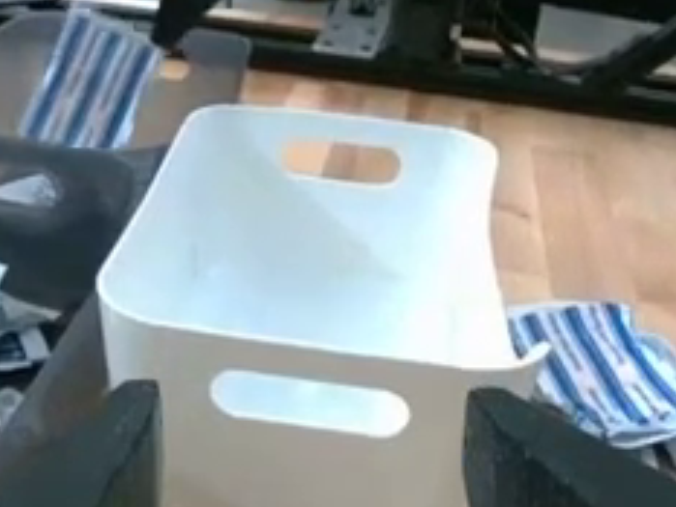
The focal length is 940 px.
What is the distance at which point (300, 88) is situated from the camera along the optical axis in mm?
732

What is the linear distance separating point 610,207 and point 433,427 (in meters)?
0.36

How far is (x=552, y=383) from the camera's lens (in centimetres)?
39.2

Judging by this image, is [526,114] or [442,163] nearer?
[442,163]

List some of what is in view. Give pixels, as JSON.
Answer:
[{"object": "blue-striped packet", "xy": [82, 82]}]

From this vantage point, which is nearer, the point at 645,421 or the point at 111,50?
the point at 645,421

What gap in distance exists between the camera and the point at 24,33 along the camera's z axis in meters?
0.53

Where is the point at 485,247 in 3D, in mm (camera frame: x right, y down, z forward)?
(58, -2, 386)

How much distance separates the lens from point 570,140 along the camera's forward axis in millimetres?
692

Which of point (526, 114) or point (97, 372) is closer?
point (97, 372)

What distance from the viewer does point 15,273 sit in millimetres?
393

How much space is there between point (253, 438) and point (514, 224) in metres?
0.31

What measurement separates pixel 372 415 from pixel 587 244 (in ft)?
0.93

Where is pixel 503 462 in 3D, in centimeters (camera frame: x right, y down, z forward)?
(1.6, 2.1, 9.5)

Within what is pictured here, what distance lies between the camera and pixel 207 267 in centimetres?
44.5

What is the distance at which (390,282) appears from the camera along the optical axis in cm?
46.0

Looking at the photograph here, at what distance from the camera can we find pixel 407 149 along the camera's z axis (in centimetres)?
43.7

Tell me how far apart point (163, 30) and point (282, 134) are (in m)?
0.09
